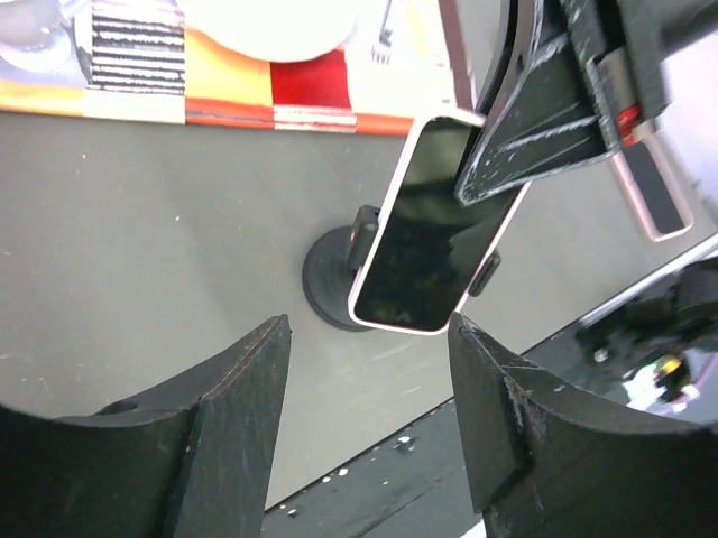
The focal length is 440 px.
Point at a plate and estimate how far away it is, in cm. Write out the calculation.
Position in the image: (270, 30)
Edge pixels: (202, 31), (350, 31)
Span in the image = 350 - 202 = 148 px
Real span ≈ 16.2 cm
Depth = focal length * real span / span in the image = 440 * 16.2 / 148 = 48.2 cm
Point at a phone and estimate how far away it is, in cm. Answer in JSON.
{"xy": [432, 246], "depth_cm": 25.6}
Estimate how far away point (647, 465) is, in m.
0.046
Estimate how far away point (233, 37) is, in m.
0.465
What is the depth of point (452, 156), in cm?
22.7
